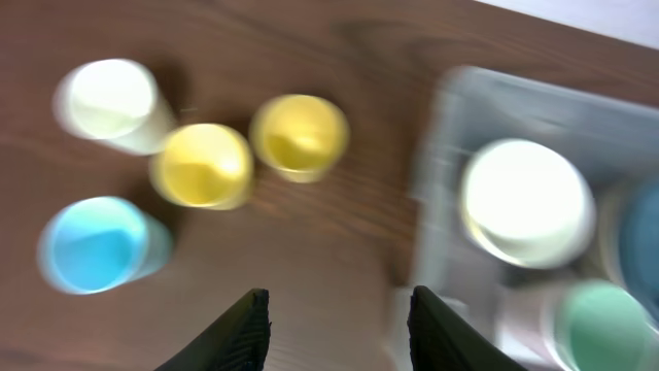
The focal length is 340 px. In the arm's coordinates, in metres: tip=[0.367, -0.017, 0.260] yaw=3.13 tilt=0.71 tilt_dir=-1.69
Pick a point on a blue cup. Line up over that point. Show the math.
Blue cup: pixel (106, 242)
Going straight down, the gripper lands at: (306, 279)
Gap right in the image ≈ -0.199 m
Gap up in the image ≈ 0.034 m
Image right, in the arm's axes = (cos(yaw), sin(yaw)) = (cos(3.13), sin(3.13)) = (-1.000, 0.012)
Image up, in the arm's axes = (-sin(yaw), cos(yaw)) = (-0.012, -1.000)
Move = gap right × image right + gap up × image up = -0.199 × (-1.000, 0.012) + 0.034 × (-0.012, -1.000) = (0.199, -0.036) m
Goal = tip + move = (0.367, -0.017) + (0.199, -0.036) = (0.566, -0.053) m
Length of the move = √(0.199² + (-0.036)²) = 0.202 m
Lined up before the move (within 0.02 m)? 0.202 ≥ 0.02, so no
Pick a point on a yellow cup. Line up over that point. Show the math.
Yellow cup: pixel (202, 166)
Going straight down, the gripper lands at: (306, 279)
Gap right in the image ≈ -0.114 m
Gap up in the image ≈ 0.116 m
Image right, in the arm's axes = (cos(yaw), sin(yaw)) = (cos(3.13), sin(3.13)) = (-1.000, 0.012)
Image up, in the arm's axes = (-sin(yaw), cos(yaw)) = (-0.012, -1.000)
Move = gap right × image right + gap up × image up = -0.114 × (-1.000, 0.012) + 0.116 × (-0.012, -1.000) = (0.113, -0.117) m
Goal = tip + move = (0.367, -0.017) + (0.113, -0.117) = (0.480, -0.134) m
Length of the move = √(0.113² + (-0.117)²) = 0.163 m
Lined up before the move (within 0.02 m)? 0.163 ≥ 0.02, so no
